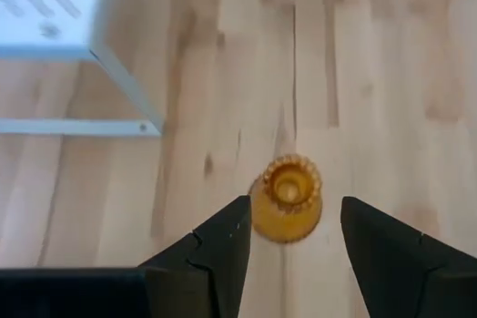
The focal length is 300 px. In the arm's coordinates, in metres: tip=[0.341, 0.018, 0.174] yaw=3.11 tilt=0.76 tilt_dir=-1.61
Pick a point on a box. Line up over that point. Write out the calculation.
Box: pixel (41, 27)
Going straight down, the gripper lands at: (282, 252)
Gap right in the picture ≈ -0.143 m
Gap up in the picture ≈ 0.111 m
Picture right, in the arm's axes = (cos(yaw), sin(yaw)) = (cos(3.11), sin(3.11)) = (-1.000, 0.032)
Picture up, in the arm's axes = (-sin(yaw), cos(yaw)) = (-0.032, -1.000)
Move = gap right · picture right + gap up · picture up = -0.143 · (-1.000, 0.032) + 0.111 · (-0.032, -1.000) = (0.139, -0.116) m
Target = tip + move = (0.341, 0.018) + (0.139, -0.116) = (0.480, -0.098) m
Length of the move = √(0.139² + (-0.116)²) = 0.181 m
Lined up already (within 0.02 m)? 0.181 ≥ 0.02, so no
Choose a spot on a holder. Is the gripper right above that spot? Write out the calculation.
Holder: pixel (287, 197)
Going straight down, the gripper lands at: (282, 252)
Gap right in the picture ≈ 0.000 m
Gap up in the picture ≈ 0.026 m
Picture right, in the arm's axes = (cos(yaw), sin(yaw)) = (cos(3.11), sin(3.11)) = (-1.000, 0.032)
Picture up, in the arm's axes = (-sin(yaw), cos(yaw)) = (-0.032, -1.000)
Move = gap right · picture right + gap up · picture up = 0.000 · (-1.000, 0.032) + 0.026 · (-0.032, -1.000) = (-0.001, -0.026) m
Target = tip + move = (0.341, 0.018) + (-0.001, -0.026) = (0.340, -0.008) m
Length of the move = √((-0.001)² + (-0.026)²) = 0.026 m
Lined up (within 0.02 m)? 0.026 ≥ 0.02, so no
